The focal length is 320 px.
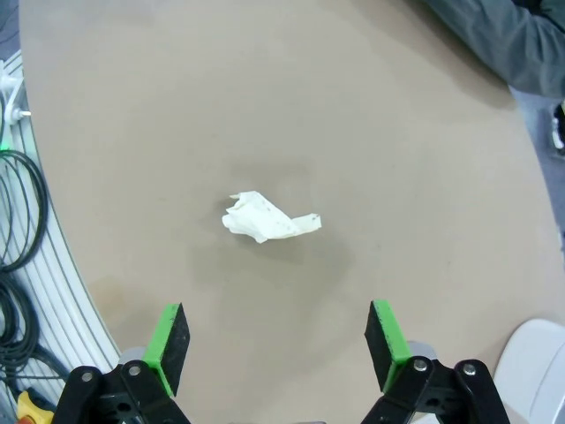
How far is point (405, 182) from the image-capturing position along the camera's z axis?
12.91 inches

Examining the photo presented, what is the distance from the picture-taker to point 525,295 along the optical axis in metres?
0.343

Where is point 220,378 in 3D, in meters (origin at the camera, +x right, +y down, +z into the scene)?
(-0.071, 0.177, 0.327)

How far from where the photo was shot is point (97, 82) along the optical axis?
1.002ft

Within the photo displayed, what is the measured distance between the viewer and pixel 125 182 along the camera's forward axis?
313 mm

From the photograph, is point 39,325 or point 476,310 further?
point 39,325

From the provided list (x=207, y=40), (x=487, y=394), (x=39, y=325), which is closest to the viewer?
(x=487, y=394)

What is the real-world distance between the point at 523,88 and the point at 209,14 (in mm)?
387

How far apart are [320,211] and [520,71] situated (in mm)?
292

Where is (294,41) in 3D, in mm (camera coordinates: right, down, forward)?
(13, -199, 316)

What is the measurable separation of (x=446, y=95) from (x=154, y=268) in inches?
15.21

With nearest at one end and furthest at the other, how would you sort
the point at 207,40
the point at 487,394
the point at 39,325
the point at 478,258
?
the point at 487,394
the point at 207,40
the point at 478,258
the point at 39,325

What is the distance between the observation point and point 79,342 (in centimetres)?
45.0

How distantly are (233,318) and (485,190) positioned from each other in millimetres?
330

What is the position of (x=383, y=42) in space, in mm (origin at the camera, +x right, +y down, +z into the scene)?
(117, -208, 321)

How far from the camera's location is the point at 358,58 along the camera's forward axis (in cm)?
32.0

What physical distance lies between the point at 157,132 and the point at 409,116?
0.274 m

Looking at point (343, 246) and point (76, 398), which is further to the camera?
point (343, 246)

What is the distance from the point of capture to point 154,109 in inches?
12.25

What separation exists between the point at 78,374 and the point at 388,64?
1.252 ft

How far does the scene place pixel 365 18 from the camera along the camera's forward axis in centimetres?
31.9

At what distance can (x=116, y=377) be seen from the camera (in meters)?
0.088

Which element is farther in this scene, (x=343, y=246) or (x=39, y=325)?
(x=39, y=325)
